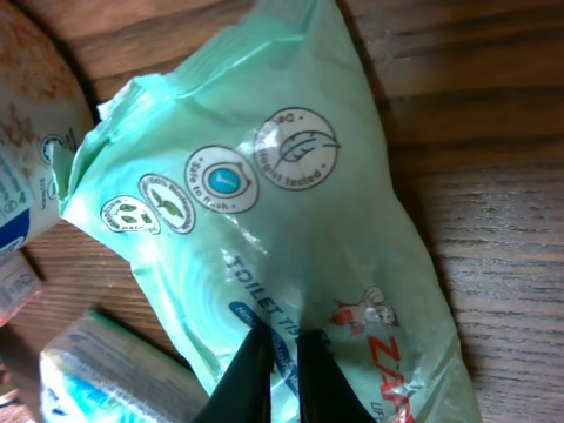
depth to the surface at x=491, y=290	88 mm
estimated depth of the surface at x=127, y=356	142 mm
the surface at x=255, y=181 distance from viewpoint	74 mm
camera-nearest of the surface at x=181, y=364 and the surface at x=167, y=163	The surface at x=167, y=163
lens-to-surface at x=203, y=403 distance	141 mm
